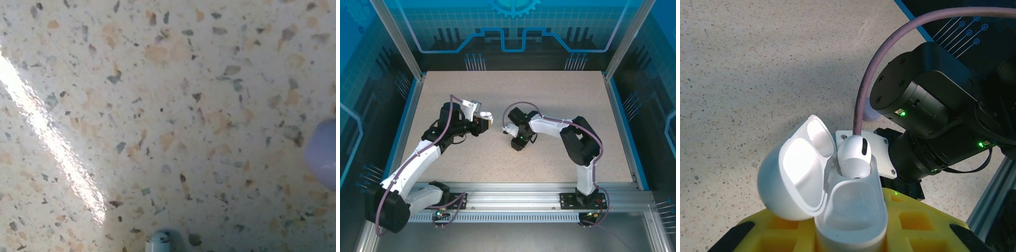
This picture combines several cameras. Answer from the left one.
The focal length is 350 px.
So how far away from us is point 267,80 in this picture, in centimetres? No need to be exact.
Roughly 8 centimetres.
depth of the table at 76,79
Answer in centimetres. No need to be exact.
Roughly 9 centimetres.
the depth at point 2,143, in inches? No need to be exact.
Roughly 4 inches.
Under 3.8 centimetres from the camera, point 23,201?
No.
